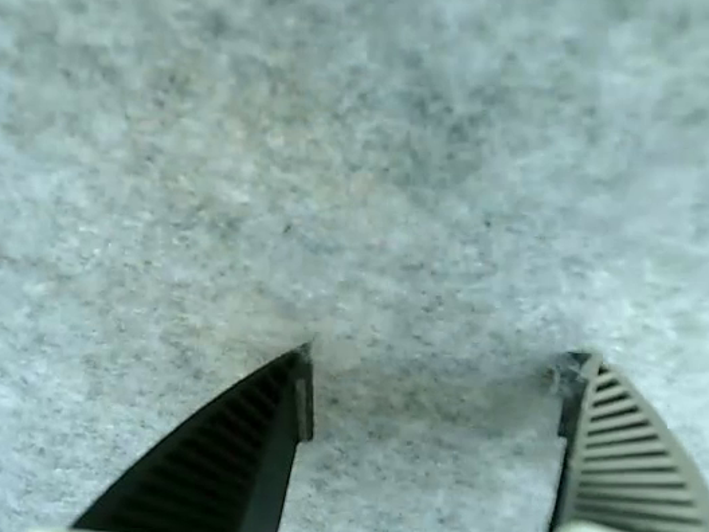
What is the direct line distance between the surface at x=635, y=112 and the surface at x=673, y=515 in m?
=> 0.056
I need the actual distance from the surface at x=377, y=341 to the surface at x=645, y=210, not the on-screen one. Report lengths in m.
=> 0.056
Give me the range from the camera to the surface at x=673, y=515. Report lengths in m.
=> 0.079
